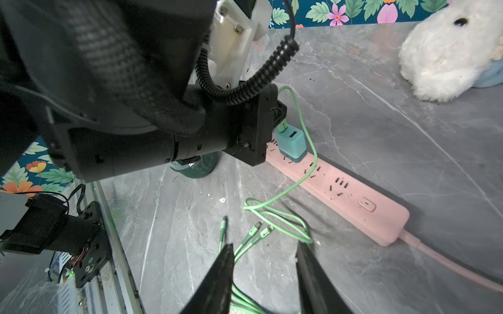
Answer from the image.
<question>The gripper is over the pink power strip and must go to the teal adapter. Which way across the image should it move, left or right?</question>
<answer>left</answer>
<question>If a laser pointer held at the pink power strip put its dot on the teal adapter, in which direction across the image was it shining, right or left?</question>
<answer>left</answer>
